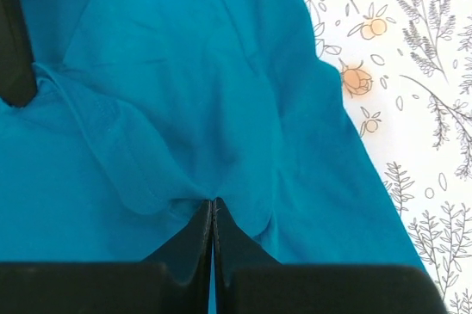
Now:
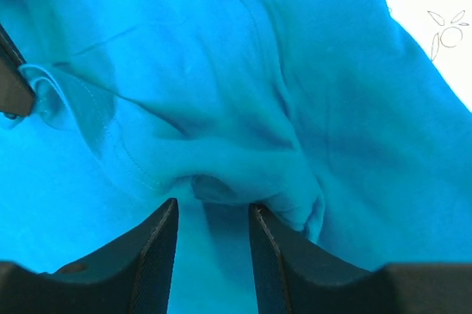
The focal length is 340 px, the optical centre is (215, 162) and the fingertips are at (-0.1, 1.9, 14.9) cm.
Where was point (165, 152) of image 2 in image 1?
[167, 165]
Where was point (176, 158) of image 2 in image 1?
[176, 172]
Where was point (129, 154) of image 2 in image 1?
[137, 160]
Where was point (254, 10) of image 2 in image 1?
[260, 77]
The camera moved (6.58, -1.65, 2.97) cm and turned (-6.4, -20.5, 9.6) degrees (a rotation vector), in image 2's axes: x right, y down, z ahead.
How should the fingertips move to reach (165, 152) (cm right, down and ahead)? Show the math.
Match in image 1: (167, 165)
Lens distortion: small
Corrected for the turn = (167, 165) rotated by (6.4, 20.5, -9.6) degrees = (288, 124)
Shift in x = 288 - 165 = 123 px
Pixels from centre = 288 - 215 = 73 px
Depth = (focal length × move right - pixels from centre × move ahead) / shift = (340 × 6.58 - 73 × 2.97) / 123 = (2237.2 - 216.81) / 123 = 2020.39 / 123 = 16.4 cm
Right of the camera = (x - centre x) × depth / focal length = (165 - 215) × 16.4 / 340 = -2.4 cm
Down from the camera = (y - centre y) × depth / focal length = (152 - 162) × 16.4 / 340 = -0.5 cm
Offset = (right, down, depth) - fingertips = (-2.4, -0.5, 16.4) - (-0.1, 1.9, 14.9) = (-2.3, -2.4, 1.5) cm
Between the fingers? no
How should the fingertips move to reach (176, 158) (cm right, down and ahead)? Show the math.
Match in image 1: (176, 172)
Lens distortion: small
Corrected for the turn = (176, 172) rotated by (6.4, 20.5, -9.6) degrees = (298, 130)
Shift in x = 298 - 176 = 122 px
Pixels from centre = 298 - 215 = 83 px
Depth = (focal length × move right - pixels from centre × move ahead) / shift = (340 × 6.58 - 83 × 2.97) / 122 = (2237.2 - 246.51) / 122 = 1990.69 / 122 = 16.3 cm
Right of the camera = (x - centre x) × depth / focal length = (176 - 215) × 16.3 / 340 = -1.9 cm
Down from the camera = (y - centre y) × depth / focal length = (158 - 162) × 16.3 / 340 = -0.2 cm
Offset = (right, down, depth) - fingertips = (-1.9, -0.2, 16.3) - (-0.1, 1.9, 14.9) = (-1.8, -2.1, 1.4) cm
Between the fingers? no
